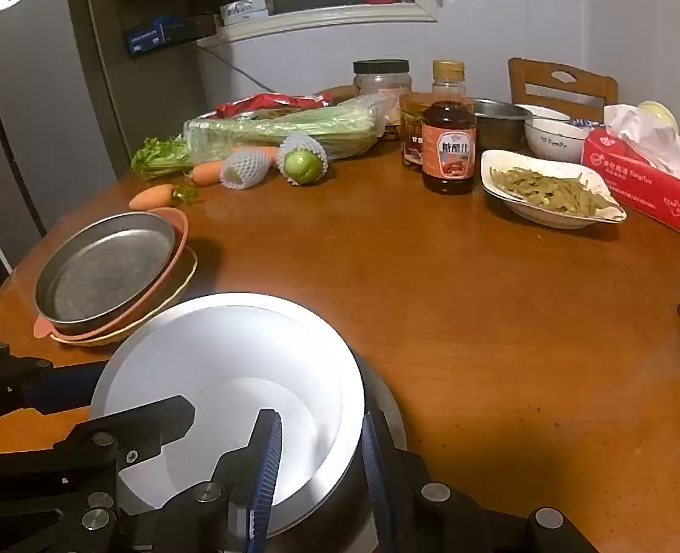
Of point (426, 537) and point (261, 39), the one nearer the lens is point (426, 537).
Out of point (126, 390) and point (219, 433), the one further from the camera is point (219, 433).
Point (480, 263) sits 11.8 inches from the camera.
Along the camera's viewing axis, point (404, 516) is 2.7 inches out.
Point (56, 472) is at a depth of 2.6 inches.
